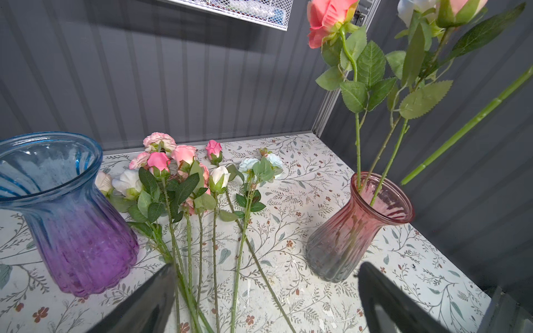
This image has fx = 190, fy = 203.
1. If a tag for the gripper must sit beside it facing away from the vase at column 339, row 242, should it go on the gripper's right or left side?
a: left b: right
a
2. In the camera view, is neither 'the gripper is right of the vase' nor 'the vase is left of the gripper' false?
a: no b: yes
a
